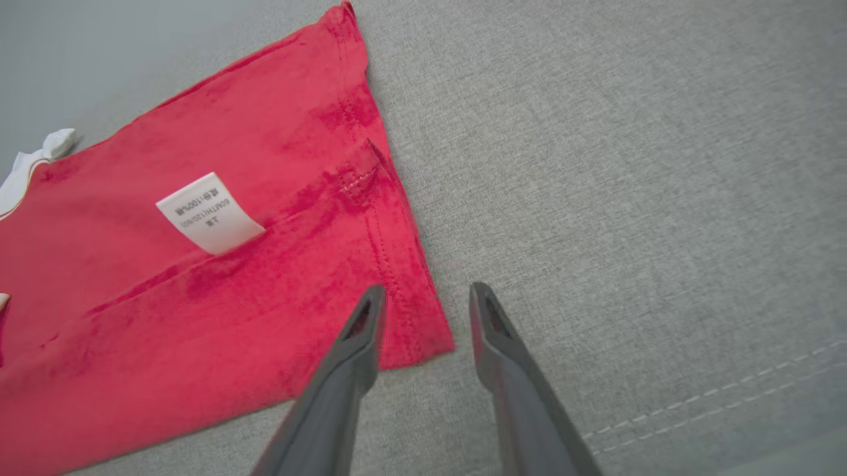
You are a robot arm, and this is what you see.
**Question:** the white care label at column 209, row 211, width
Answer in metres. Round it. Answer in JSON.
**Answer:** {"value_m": 0.03}

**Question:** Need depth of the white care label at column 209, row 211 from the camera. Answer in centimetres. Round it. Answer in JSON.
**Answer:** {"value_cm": 13}

